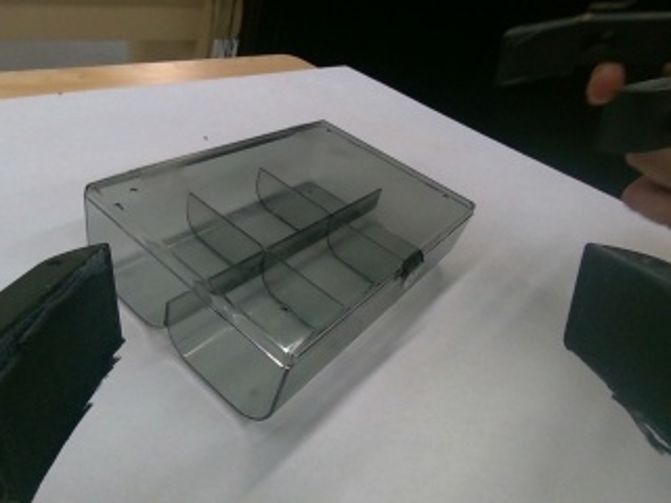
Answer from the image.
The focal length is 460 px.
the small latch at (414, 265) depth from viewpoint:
21.9 cm
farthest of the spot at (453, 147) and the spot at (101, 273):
The spot at (453, 147)
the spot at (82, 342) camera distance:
6.5 cm
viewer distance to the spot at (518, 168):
49.5 cm
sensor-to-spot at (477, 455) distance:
20.2 cm
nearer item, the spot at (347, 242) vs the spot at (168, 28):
The spot at (347, 242)
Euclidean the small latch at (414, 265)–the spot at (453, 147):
31.0 cm
